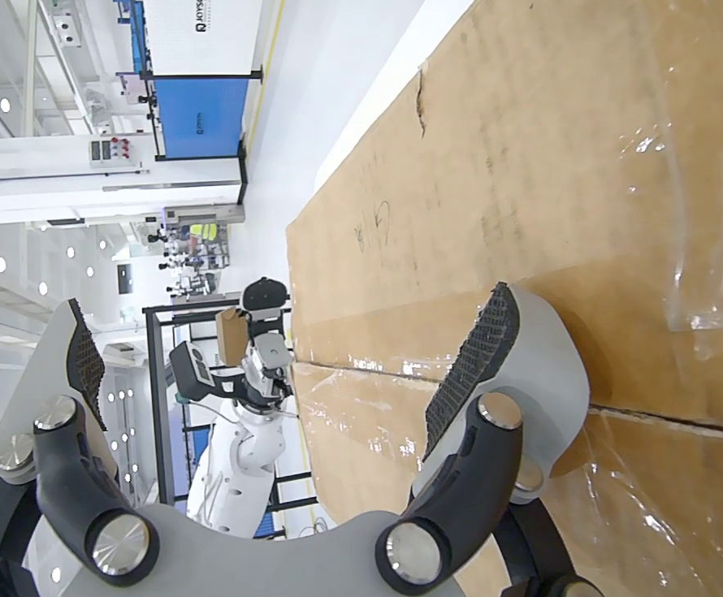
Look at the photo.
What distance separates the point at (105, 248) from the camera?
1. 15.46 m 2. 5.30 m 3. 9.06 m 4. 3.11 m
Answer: 2. 5.30 m
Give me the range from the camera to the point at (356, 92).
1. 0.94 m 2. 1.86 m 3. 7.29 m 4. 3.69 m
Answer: 2. 1.86 m
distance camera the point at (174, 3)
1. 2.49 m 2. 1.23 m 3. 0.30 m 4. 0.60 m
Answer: 1. 2.49 m
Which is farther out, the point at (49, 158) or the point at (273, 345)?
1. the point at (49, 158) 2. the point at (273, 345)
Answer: 1. the point at (49, 158)
